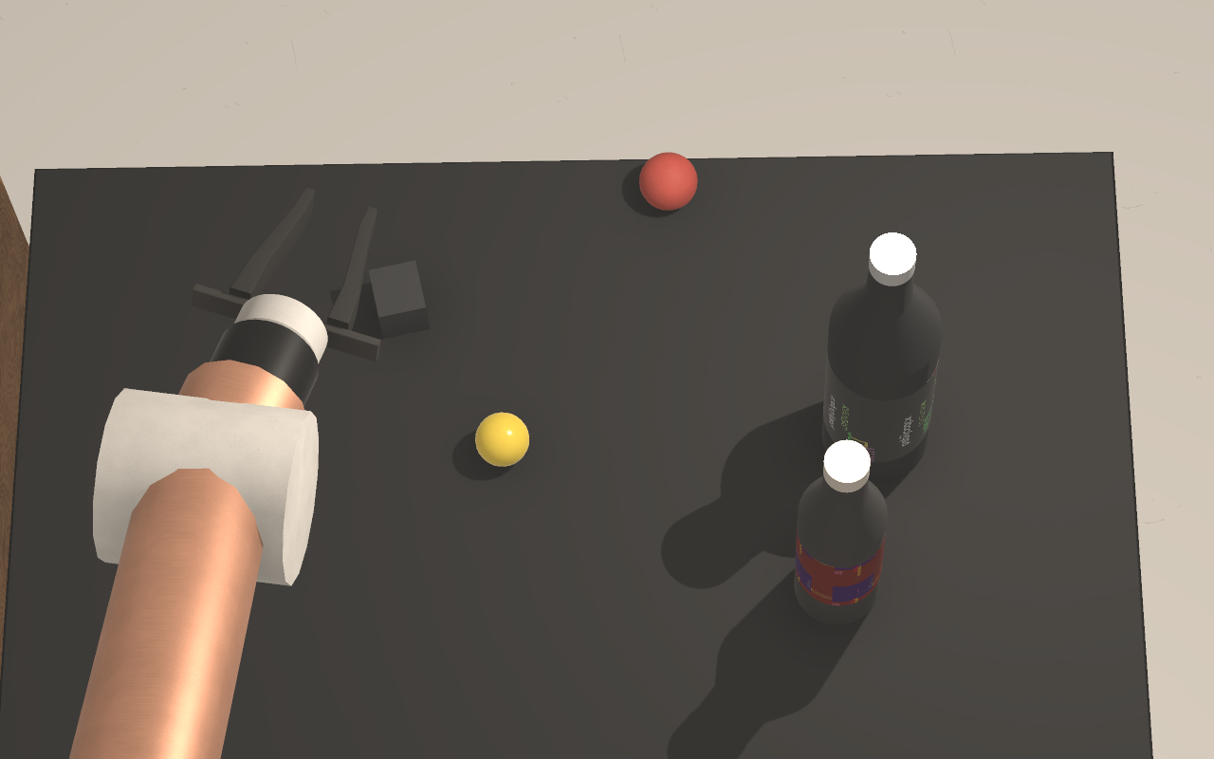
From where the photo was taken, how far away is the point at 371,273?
2.604 meters

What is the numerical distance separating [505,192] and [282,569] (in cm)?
56.5

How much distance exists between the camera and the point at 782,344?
8.573ft

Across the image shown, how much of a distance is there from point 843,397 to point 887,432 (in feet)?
0.160

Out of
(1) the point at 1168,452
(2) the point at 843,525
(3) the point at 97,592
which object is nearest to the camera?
(2) the point at 843,525

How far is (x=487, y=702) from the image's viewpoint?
2511mm

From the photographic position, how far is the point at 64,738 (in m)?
2.510

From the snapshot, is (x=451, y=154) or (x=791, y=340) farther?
(x=451, y=154)

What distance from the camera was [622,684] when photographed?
251.4 cm

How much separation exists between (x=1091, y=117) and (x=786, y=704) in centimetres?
135.1

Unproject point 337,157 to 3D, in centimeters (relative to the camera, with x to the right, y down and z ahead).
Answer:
(-27.8, -22.9, 371.1)

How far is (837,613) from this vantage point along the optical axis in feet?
8.217

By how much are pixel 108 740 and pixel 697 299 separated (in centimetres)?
78.7

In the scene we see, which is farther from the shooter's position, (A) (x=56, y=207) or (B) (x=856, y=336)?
(A) (x=56, y=207)

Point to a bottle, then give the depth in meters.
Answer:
(840, 538), 2.387 meters

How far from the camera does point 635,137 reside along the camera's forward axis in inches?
146.08

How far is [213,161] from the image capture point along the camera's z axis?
3714 millimetres

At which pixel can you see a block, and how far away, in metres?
[399, 299], 2.595 metres

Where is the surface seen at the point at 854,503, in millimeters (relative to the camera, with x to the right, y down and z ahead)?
(162, 81, 2356)
